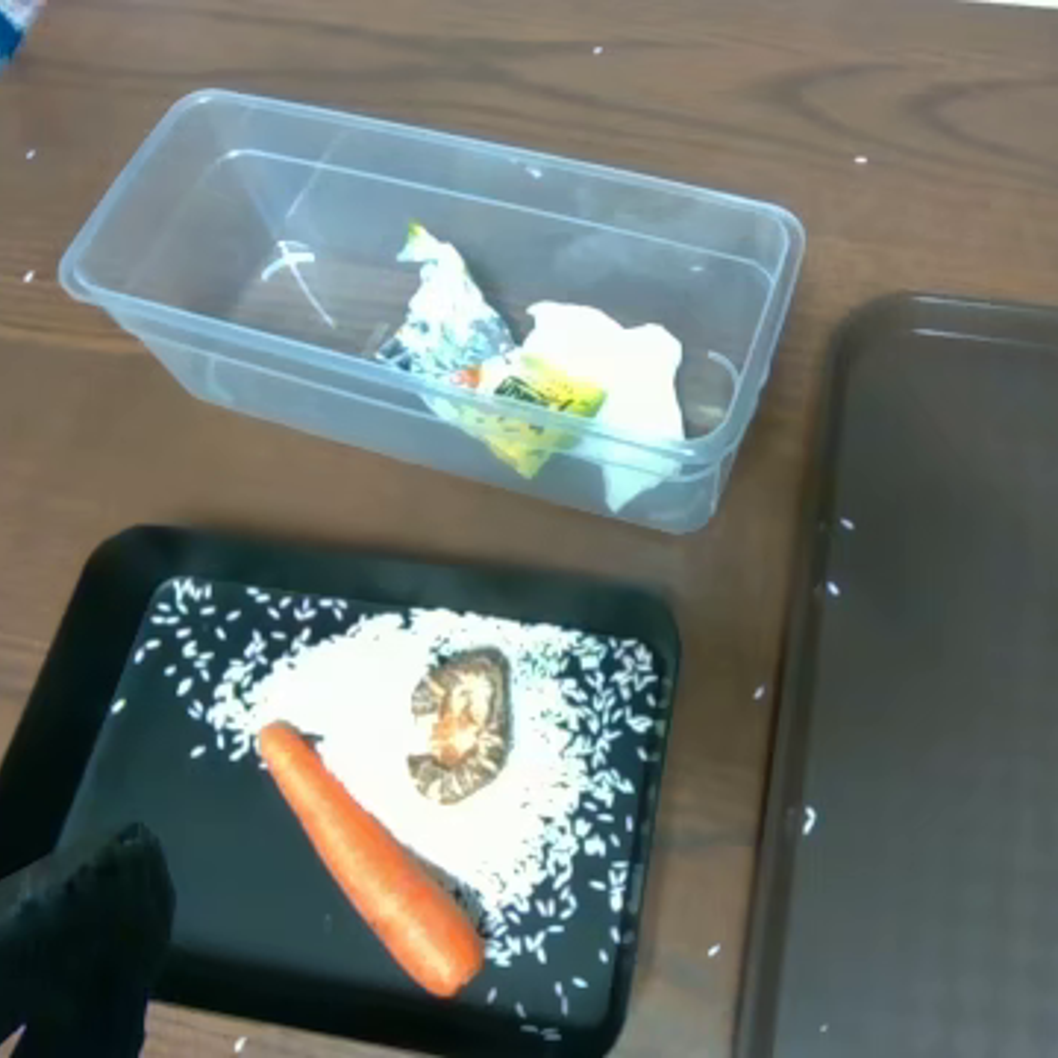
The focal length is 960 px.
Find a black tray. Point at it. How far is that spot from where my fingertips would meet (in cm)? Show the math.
Where the fingertips would meet: at (611, 866), depth ≈ 9.5 cm
Black tray: at (277, 956), depth ≈ 38.3 cm
Ahead = object depth - fingertip depth = 38.3 - 9.5 = 28.8 cm
Right of the fingertips ≈ -13.8 cm
Down from the fingertips ≈ 13.9 cm
Straight-line distance = √(ahead² + right² + down²) = √(28.8² + (-13.8)² + 13.9²) = 34.8 cm
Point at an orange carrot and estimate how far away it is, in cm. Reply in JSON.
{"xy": [409, 909], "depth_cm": 36.5}
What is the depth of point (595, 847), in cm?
39.4
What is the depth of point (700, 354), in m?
0.481
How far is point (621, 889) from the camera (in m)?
0.387
